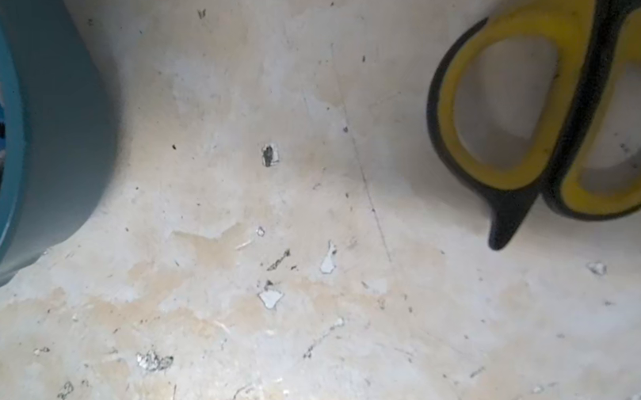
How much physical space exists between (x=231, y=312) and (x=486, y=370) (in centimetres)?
8.4

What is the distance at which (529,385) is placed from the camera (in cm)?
17.4

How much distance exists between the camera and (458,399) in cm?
17.7

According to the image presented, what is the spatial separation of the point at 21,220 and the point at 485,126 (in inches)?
5.24

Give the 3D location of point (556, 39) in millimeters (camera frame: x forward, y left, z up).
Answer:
(157, -62, 40)

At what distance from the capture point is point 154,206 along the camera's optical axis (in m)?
0.187

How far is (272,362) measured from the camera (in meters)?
0.185

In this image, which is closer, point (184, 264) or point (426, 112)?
point (426, 112)

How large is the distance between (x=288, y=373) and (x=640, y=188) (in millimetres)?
115

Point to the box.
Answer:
(51,82)

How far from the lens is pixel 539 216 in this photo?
170 millimetres

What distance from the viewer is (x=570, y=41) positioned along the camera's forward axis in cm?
15.6

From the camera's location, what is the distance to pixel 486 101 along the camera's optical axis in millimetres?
169

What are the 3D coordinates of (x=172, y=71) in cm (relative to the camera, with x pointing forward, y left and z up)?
(18.2, 5.2, 4.2)

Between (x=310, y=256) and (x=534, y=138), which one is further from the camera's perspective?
(x=310, y=256)

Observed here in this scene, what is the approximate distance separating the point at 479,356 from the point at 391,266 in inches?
1.45

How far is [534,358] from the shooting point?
0.568ft
